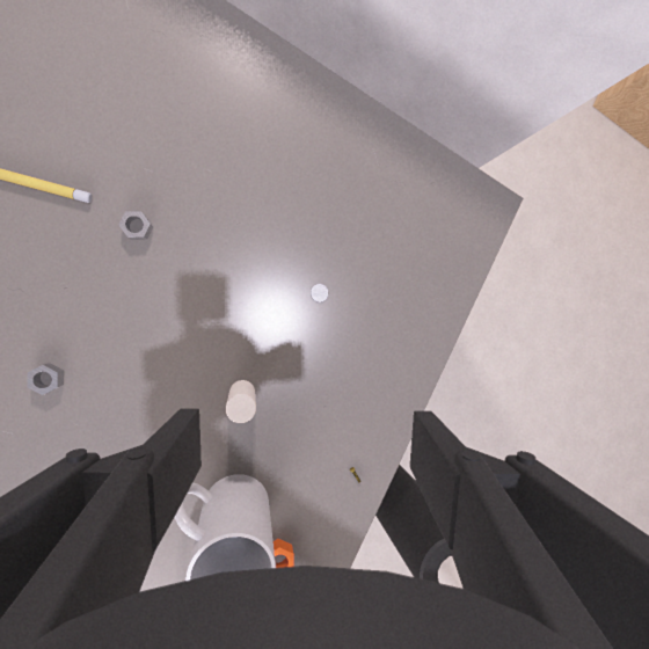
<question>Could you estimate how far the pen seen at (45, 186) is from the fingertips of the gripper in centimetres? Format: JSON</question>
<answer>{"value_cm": 38.6}</answer>
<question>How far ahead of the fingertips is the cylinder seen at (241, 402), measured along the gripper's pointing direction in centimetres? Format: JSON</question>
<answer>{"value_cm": 20.2}</answer>
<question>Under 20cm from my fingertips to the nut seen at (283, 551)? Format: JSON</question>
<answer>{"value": false}</answer>
